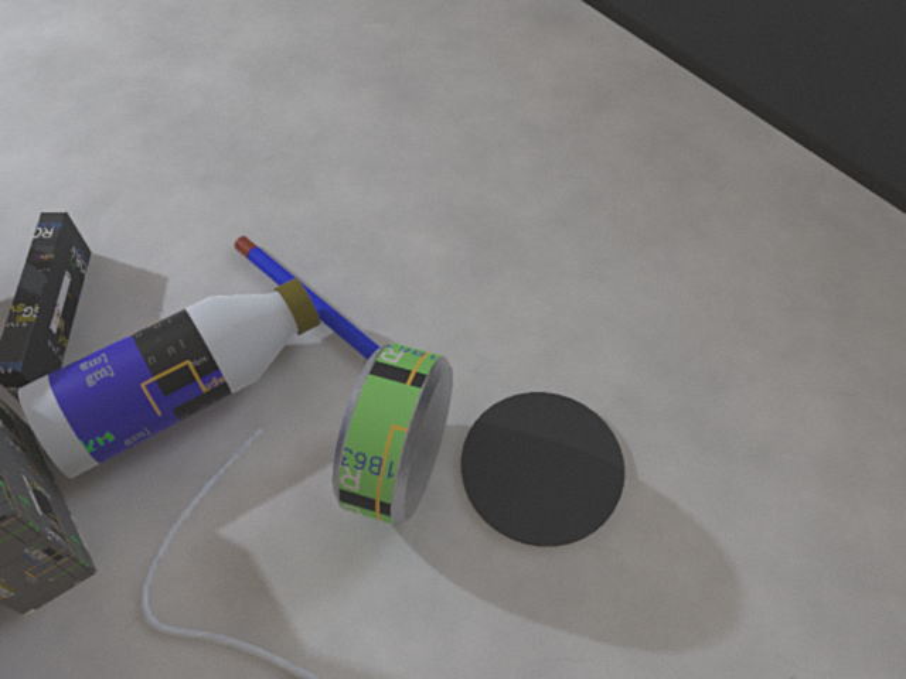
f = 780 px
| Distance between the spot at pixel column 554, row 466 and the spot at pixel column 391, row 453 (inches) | 4 in |
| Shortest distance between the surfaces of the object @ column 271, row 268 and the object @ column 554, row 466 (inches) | 2 in |
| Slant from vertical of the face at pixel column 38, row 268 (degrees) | 90° |
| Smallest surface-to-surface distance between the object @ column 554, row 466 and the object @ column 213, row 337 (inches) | 4 in |
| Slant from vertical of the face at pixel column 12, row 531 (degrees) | 0° |
